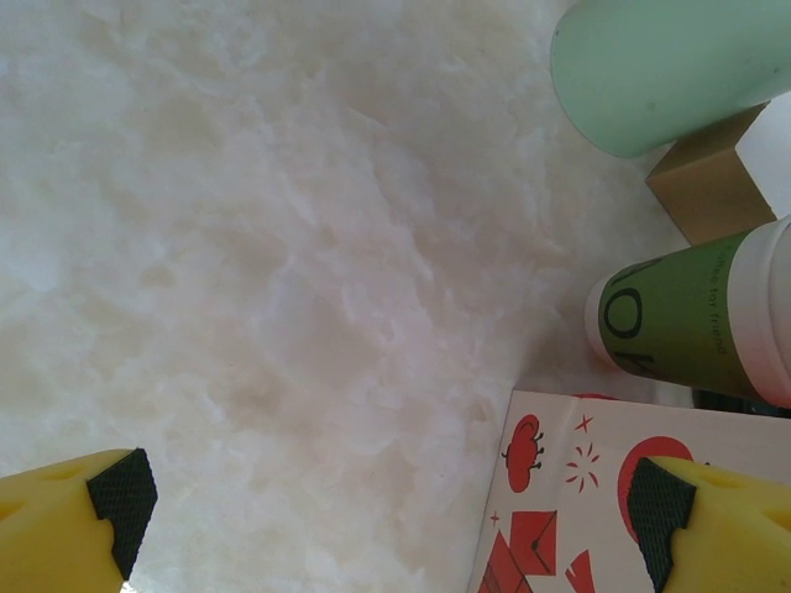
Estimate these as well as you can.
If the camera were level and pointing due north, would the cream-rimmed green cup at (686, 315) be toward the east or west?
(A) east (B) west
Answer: (A) east
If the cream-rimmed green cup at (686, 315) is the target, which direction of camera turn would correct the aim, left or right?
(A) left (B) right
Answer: (B) right
